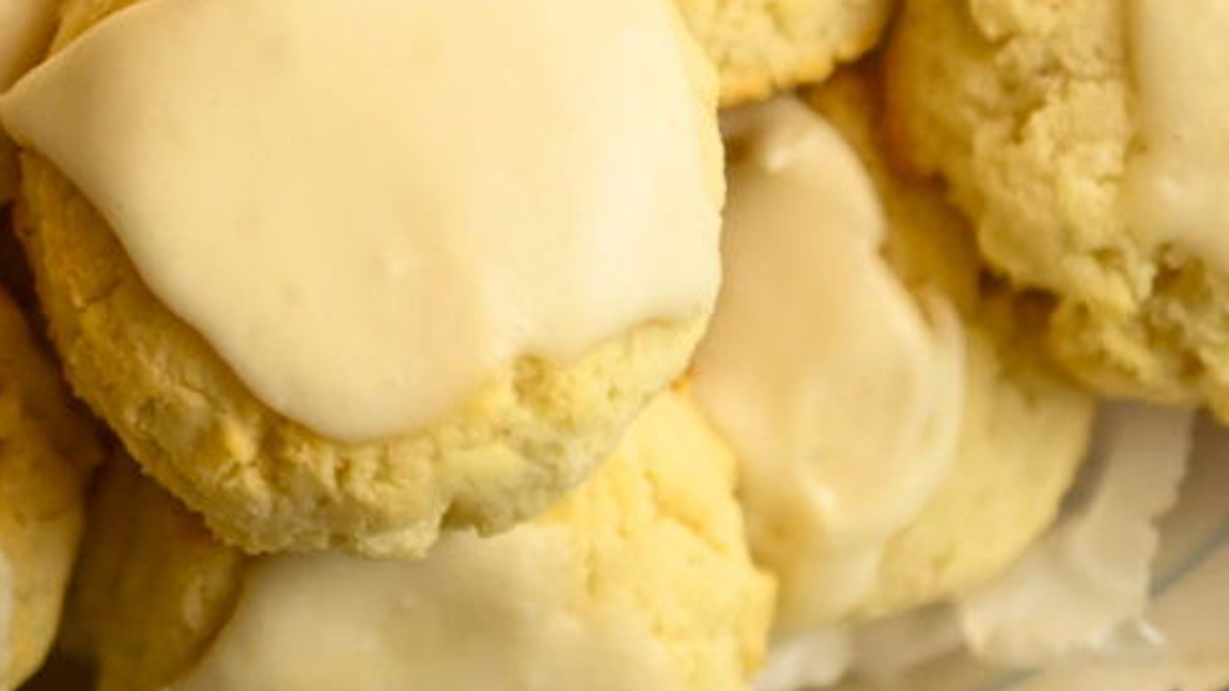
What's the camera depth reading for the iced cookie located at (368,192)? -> 262 millimeters.
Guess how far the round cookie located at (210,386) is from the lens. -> 262 millimeters.
